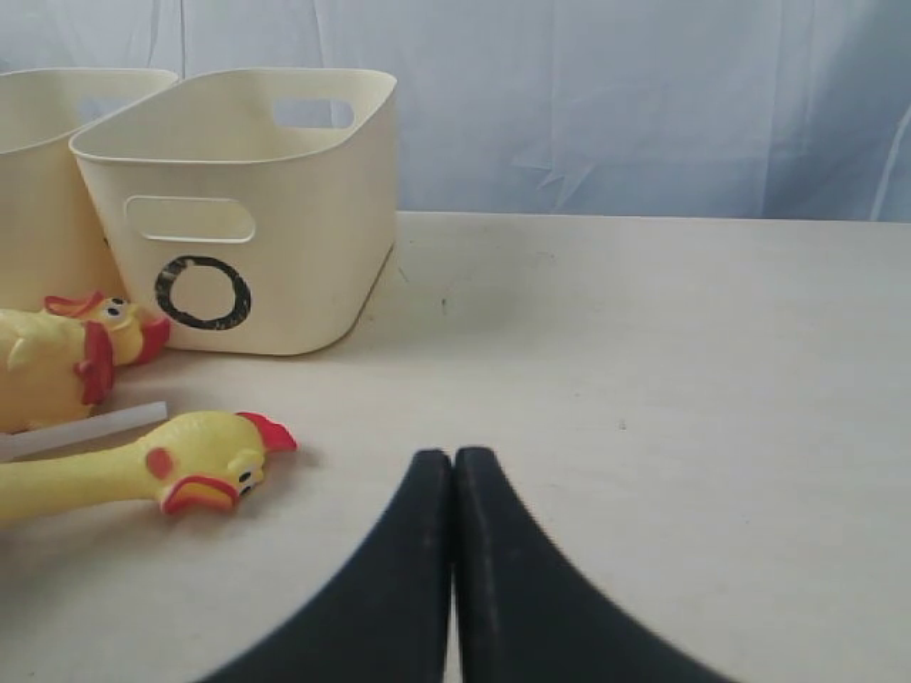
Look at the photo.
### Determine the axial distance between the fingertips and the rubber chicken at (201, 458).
20 centimeters

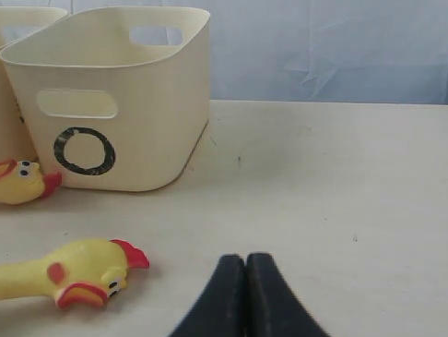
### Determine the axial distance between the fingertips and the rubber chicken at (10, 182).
31 centimeters

